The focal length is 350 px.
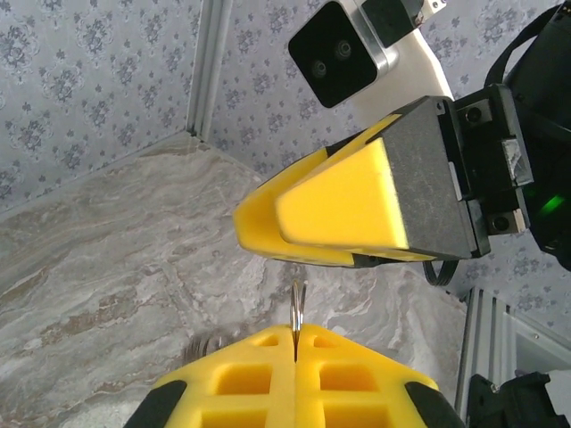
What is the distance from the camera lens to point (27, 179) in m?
0.547

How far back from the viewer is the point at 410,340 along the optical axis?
584 millimetres

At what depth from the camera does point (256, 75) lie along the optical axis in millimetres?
736

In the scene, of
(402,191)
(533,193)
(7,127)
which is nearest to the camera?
(402,191)

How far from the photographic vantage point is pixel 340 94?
0.179 m

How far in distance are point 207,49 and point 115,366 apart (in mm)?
618

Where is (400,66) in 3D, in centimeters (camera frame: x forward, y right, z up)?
(16.6, 5.3, 7.1)

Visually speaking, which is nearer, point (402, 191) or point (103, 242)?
point (402, 191)

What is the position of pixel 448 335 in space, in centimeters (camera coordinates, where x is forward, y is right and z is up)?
(61.5, 28.1, -21.5)

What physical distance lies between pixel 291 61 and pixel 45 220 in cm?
51.4

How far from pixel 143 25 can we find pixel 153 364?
0.533 meters

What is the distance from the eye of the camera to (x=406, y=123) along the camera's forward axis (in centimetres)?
11.4

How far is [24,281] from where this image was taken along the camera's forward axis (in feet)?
1.507

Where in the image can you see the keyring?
(296, 312)

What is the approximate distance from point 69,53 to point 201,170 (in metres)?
0.301

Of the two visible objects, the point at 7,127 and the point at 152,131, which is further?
the point at 152,131

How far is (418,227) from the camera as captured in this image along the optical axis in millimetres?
110

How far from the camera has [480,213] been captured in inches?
5.70
